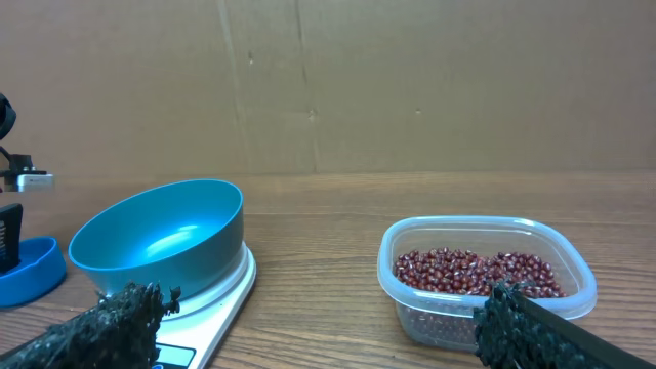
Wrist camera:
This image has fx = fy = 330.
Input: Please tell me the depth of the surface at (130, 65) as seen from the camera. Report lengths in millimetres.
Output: 651
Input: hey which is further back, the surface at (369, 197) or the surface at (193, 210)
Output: surface at (369, 197)
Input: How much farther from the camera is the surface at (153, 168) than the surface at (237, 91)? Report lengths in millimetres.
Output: 116
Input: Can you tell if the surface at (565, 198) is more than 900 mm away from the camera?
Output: no
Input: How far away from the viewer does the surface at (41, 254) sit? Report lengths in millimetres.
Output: 439
